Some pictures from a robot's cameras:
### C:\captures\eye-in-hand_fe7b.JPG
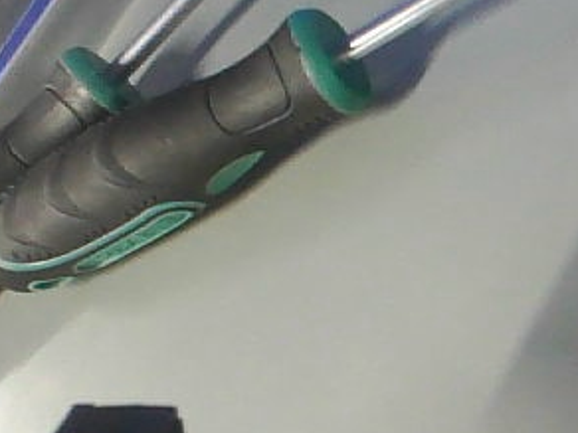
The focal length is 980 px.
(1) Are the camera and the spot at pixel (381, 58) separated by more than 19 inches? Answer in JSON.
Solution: {"result": false}
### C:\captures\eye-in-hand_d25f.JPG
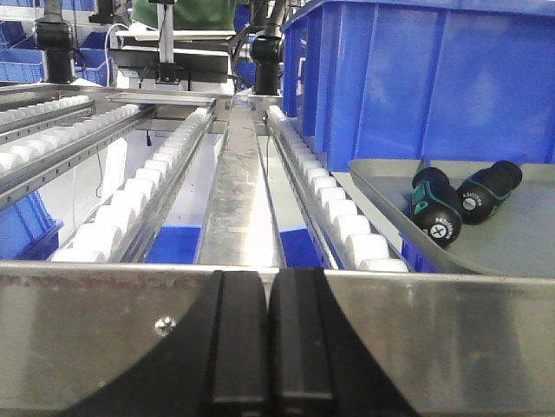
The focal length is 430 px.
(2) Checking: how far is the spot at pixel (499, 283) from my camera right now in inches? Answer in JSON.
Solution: {"result_in": 7.0}
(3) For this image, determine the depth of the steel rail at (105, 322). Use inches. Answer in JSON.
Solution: {"result_in": 6.3}
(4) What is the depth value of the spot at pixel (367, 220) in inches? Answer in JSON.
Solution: {"result_in": 12.3}
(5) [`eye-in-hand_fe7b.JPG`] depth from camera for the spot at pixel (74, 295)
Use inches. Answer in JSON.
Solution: {"result_in": 10.5}
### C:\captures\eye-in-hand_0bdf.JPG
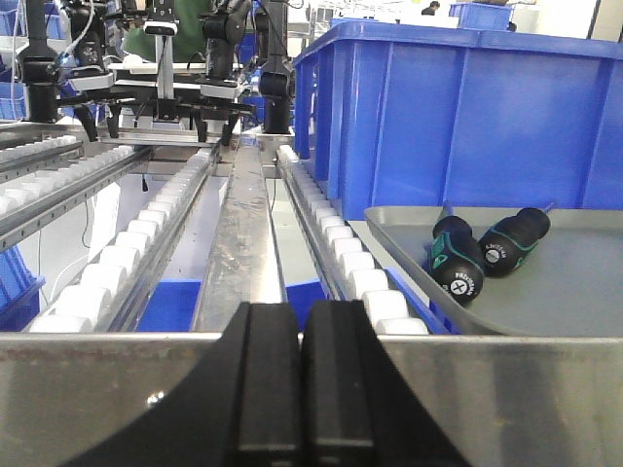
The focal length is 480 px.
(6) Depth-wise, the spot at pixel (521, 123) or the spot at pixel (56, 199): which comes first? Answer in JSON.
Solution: {"result": "spot at pixel (521, 123)"}
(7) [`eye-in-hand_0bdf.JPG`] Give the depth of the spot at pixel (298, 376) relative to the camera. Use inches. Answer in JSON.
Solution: {"result_in": 3.3}
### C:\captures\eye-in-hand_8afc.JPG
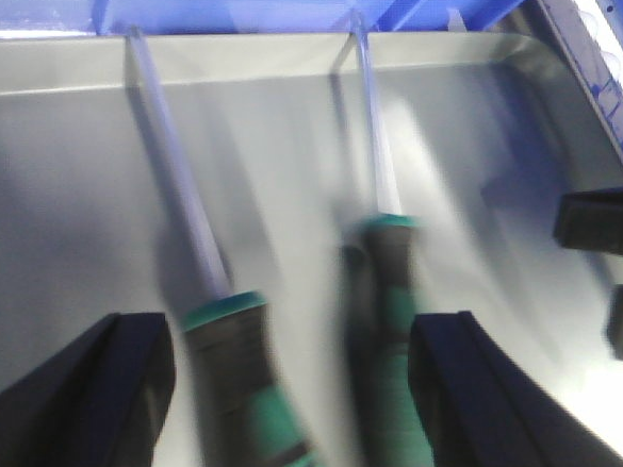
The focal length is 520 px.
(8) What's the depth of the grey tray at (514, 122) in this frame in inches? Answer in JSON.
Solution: {"result_in": 11.8}
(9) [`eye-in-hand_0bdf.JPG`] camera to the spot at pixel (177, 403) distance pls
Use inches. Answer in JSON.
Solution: {"result_in": 3.0}
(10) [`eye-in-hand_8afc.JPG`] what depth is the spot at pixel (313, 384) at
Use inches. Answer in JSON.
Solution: {"result_in": 7.6}
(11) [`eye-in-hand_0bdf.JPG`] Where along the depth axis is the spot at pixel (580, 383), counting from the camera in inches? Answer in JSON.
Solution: {"result_in": 7.0}
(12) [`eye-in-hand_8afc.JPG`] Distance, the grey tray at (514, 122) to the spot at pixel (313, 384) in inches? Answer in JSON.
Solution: {"result_in": 7.7}
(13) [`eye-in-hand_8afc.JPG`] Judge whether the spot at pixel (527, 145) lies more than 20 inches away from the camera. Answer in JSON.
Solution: {"result": false}
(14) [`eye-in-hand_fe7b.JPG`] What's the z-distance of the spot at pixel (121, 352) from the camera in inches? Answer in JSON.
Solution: {"result_in": 9.7}
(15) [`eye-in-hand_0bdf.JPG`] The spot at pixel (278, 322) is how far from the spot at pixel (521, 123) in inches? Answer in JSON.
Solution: {"result_in": 15.7}
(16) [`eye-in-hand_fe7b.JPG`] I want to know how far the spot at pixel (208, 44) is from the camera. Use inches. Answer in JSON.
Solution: {"result_in": 11.0}
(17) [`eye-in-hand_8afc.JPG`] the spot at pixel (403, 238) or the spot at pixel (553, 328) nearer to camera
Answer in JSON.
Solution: {"result": "spot at pixel (403, 238)"}
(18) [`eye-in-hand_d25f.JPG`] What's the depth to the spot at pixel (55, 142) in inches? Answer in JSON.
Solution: {"result_in": 20.5}
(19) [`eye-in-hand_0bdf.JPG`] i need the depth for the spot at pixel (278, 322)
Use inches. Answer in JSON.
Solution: {"result_in": 4.0}
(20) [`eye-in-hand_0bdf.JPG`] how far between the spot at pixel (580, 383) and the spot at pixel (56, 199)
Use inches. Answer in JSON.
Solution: {"result_in": 21.2}
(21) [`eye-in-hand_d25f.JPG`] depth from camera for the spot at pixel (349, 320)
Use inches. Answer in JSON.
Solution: {"result_in": 6.7}
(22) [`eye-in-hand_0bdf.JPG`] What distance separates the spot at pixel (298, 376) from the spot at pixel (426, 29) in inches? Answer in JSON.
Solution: {"result_in": 14.7}
